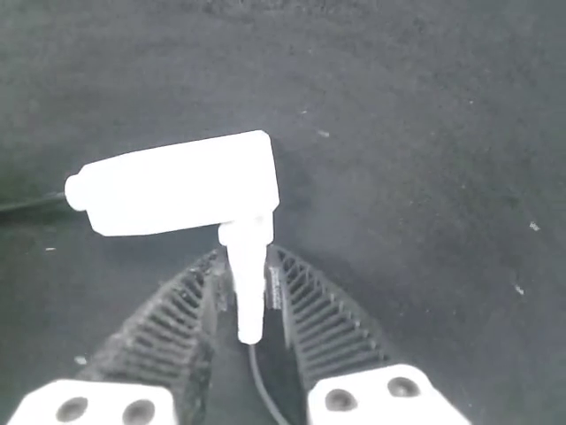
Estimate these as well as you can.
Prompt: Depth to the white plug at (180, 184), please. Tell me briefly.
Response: Somewhere near 10.7 centimeters.

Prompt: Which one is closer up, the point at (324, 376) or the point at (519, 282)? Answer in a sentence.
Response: The point at (324, 376) sits closer.

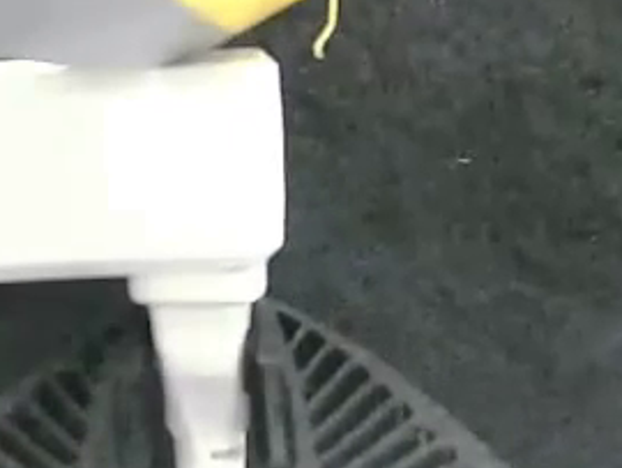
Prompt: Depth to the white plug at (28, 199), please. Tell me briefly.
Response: Somewhere near 10.7 centimeters.

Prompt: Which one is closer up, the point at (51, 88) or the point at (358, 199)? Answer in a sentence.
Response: The point at (51, 88) sits closer.

